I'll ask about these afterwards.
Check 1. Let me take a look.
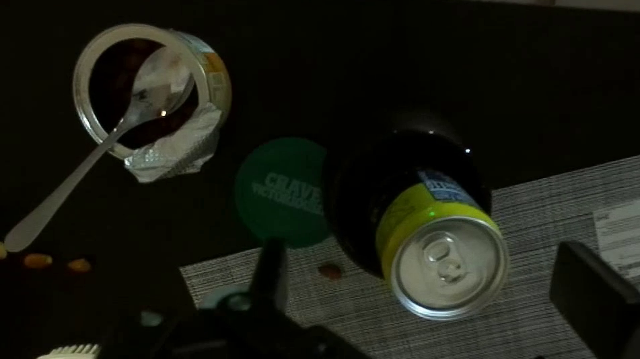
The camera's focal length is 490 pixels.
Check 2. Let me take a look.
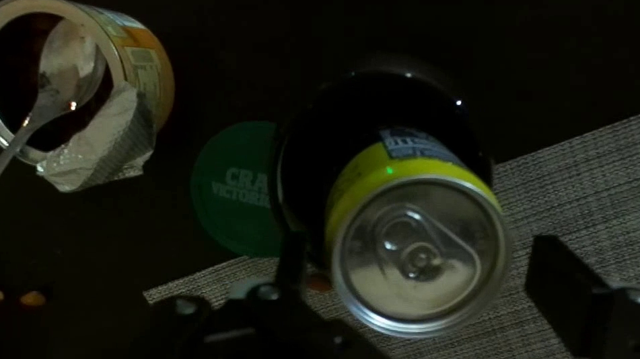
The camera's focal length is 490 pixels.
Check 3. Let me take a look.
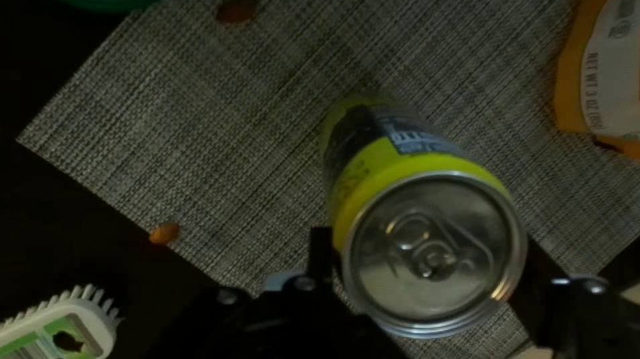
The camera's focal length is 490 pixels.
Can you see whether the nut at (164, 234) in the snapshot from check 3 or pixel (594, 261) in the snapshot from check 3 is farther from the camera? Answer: pixel (594, 261) in the snapshot from check 3
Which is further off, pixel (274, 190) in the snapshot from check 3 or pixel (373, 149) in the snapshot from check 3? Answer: pixel (274, 190) in the snapshot from check 3
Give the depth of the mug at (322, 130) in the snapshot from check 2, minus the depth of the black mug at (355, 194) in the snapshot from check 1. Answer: -78 mm
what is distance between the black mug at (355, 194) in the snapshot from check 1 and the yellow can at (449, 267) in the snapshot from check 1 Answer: 72 mm
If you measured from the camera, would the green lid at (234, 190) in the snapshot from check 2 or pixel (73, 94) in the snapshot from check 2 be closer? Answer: pixel (73, 94) in the snapshot from check 2
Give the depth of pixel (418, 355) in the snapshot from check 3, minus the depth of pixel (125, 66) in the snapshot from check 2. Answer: 94 mm
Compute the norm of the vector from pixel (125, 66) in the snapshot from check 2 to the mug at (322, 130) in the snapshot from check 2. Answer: 120 mm
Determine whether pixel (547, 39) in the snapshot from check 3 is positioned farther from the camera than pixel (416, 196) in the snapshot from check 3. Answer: yes
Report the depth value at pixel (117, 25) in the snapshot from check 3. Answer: 240 mm
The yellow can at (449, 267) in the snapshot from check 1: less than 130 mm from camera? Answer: no
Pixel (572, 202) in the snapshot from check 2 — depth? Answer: 295 mm
